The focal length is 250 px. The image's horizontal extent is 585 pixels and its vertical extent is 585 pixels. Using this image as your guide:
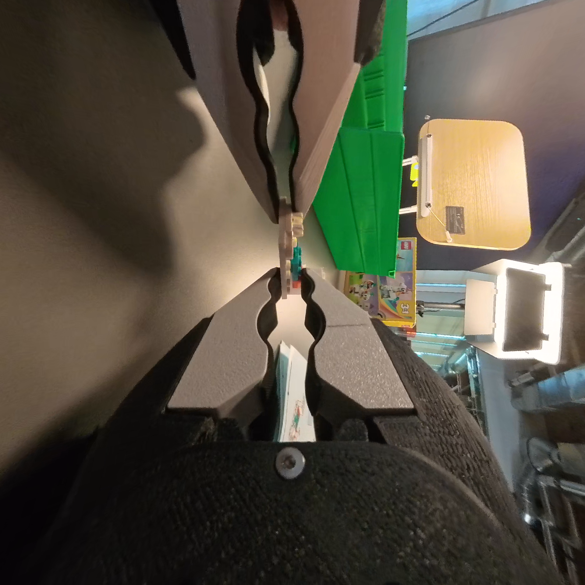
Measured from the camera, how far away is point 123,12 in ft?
0.309

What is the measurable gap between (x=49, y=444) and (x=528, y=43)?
5.692ft

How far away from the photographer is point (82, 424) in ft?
0.285

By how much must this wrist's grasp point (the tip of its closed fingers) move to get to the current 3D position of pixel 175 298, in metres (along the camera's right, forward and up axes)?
(-0.058, -0.031, -0.017)

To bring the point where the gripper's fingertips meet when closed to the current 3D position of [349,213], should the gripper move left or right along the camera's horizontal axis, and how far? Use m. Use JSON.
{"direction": "right", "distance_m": 0.072}

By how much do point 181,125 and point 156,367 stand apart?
116 millimetres

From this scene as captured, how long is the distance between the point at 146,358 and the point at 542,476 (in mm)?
5123

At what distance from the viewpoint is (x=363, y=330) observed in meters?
0.089

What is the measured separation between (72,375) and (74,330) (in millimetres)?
15

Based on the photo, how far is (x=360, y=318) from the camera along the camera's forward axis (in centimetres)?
9.5

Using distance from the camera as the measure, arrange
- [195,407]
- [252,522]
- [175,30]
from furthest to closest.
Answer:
[175,30] → [195,407] → [252,522]

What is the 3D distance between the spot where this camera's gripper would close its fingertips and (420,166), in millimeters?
612

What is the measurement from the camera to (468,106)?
3.969 ft

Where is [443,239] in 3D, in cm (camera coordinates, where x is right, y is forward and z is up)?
(33.8, 54.9, 12.0)

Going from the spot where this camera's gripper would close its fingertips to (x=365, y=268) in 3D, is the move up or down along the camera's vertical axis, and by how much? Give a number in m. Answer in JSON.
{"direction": "up", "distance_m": 0.028}

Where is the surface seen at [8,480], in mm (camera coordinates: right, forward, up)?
(-82, 71, -54)

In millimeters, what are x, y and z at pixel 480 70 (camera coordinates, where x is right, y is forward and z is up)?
(836, 1092, 989)

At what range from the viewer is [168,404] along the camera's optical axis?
65 millimetres

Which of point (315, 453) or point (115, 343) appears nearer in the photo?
point (315, 453)

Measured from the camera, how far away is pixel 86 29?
8.4cm

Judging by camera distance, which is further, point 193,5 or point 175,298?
point 175,298

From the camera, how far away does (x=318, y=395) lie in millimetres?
71

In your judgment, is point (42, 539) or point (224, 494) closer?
point (224, 494)

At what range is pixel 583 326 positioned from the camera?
3.090m

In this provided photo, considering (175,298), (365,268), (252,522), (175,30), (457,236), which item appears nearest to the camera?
(252,522)

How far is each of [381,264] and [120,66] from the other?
37.4 cm

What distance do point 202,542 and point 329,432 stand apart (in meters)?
0.259
